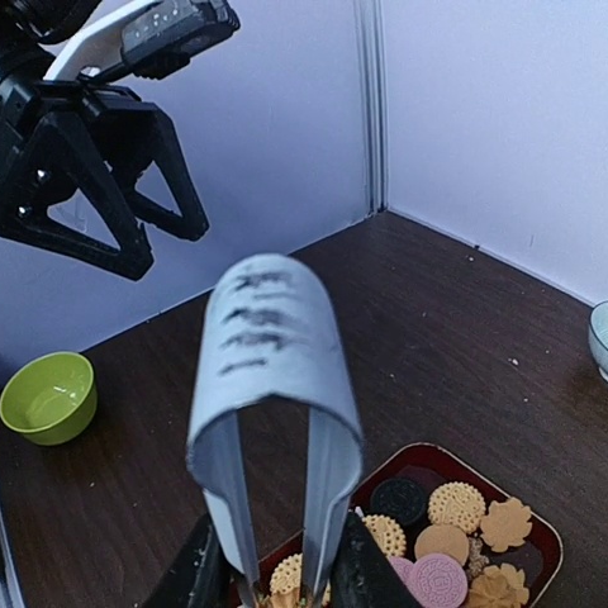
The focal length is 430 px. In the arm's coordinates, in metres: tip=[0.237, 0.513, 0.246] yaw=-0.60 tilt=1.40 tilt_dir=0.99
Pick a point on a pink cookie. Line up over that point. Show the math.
Pink cookie: at (437, 582)
Going straight down, the gripper lands at: (280, 531)
Gap right in the picture ≈ 0.081 m
Gap up in the picture ≈ 0.040 m (as if seen from straight overhead; perspective puts the point's pixel below the landing spot)
Picture right, in the arm's axes = (cos(yaw), sin(yaw)) = (cos(-0.60), sin(-0.60)) = (0.825, -0.565)
Picture up, in the arm's axes = (-sin(yaw), cos(yaw)) = (0.565, 0.825)
Move = gap right × picture right + gap up × picture up = 0.081 × (0.825, -0.565) + 0.040 × (0.565, 0.825) = (0.089, -0.013) m
Goal = tip + move = (0.237, 0.513) + (0.089, -0.013) = (0.326, 0.500) m
Distance to move = √(0.089² + (-0.013)²) = 0.090 m
Lined up already (within 0.02 m)? 0.090 ≥ 0.02, so no
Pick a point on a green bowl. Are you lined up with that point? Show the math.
Green bowl: at (48, 399)
Going straight down, the gripper lands at: (280, 531)
Gap right in the picture ≈ -0.283 m
Gap up in the picture ≈ 0.251 m
Picture right, in the arm's axes = (cos(yaw), sin(yaw)) = (cos(-0.60), sin(-0.60)) = (0.825, -0.565)
Picture up, in the arm's axes = (-sin(yaw), cos(yaw)) = (0.565, 0.825)
Move = gap right × picture right + gap up × picture up = -0.283 × (0.825, -0.565) + 0.251 × (0.565, 0.825) = (-0.092, 0.367) m
Goal = tip + move = (0.237, 0.513) + (-0.092, 0.367) = (0.145, 0.880) m
Distance to move = √((-0.092)² + 0.367²) = 0.378 m
Lined up (within 0.02 m)? 0.378 ≥ 0.02, so no
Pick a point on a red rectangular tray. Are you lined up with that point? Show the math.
Red rectangular tray: at (426, 462)
Going straight down, the gripper lands at: (280, 531)
Gap right in the picture ≈ 0.100 m
Gap up in the picture ≈ 0.153 m
Picture right, in the arm's axes = (cos(yaw), sin(yaw)) = (cos(-0.60), sin(-0.60)) = (0.825, -0.565)
Picture up, in the arm's axes = (-sin(yaw), cos(yaw)) = (0.565, 0.825)
Move = gap right × picture right + gap up × picture up = 0.100 × (0.825, -0.565) + 0.153 × (0.565, 0.825) = (0.169, 0.070) m
Goal = tip + move = (0.237, 0.513) + (0.169, 0.070) = (0.406, 0.583) m
Distance to move = √(0.169² + 0.070²) = 0.183 m
Lined up (within 0.02 m)? 0.183 ≥ 0.02, so no
